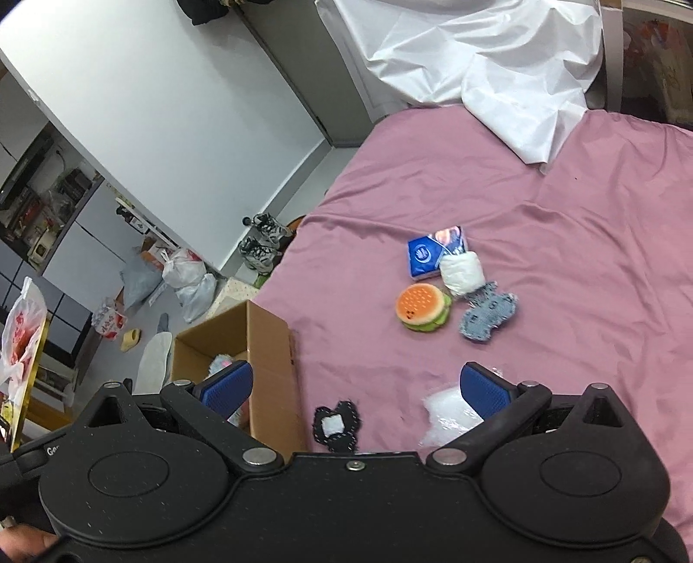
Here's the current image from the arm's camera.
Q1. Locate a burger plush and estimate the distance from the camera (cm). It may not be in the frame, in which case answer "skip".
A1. [422, 310], 32.7 cm

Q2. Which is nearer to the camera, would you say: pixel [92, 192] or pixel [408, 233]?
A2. pixel [408, 233]

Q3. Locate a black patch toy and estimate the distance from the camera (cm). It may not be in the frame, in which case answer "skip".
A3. [338, 425], 32.0 cm

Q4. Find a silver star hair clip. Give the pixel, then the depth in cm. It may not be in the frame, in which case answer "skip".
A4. skip

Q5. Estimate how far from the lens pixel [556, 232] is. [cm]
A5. 31.8

